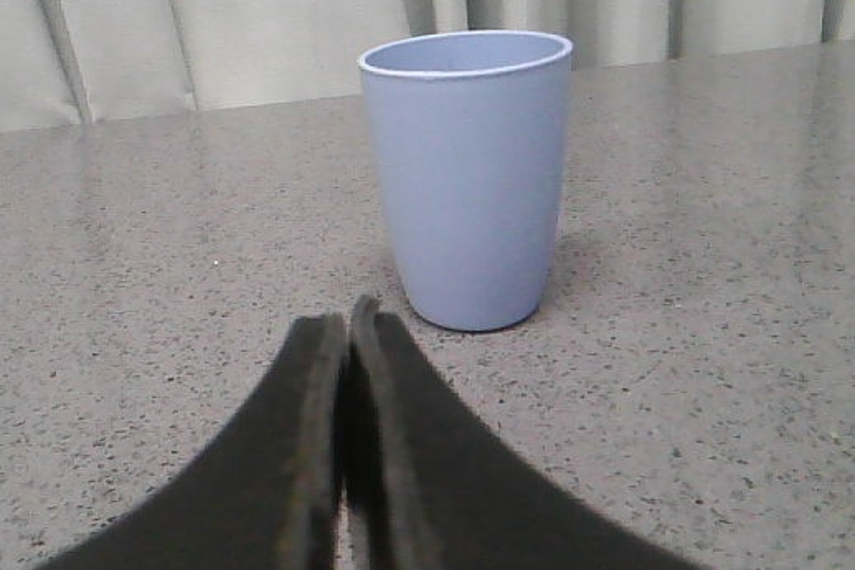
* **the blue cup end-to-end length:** 12 centimetres.
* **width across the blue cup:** 7 centimetres.
